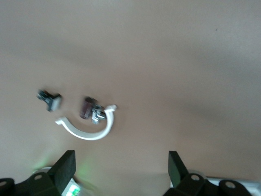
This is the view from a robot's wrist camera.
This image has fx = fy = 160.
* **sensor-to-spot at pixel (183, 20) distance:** 33.1 centimeters
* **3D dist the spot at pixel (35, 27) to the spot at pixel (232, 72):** 48.1 centimeters
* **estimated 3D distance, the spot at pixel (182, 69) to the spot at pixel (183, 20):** 10.5 centimeters
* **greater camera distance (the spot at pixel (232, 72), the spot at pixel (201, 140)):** the spot at pixel (201, 140)
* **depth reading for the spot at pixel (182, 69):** 37.7 centimeters
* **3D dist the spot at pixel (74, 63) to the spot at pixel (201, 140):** 41.9 centimeters
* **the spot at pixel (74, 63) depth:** 40.9 centimeters
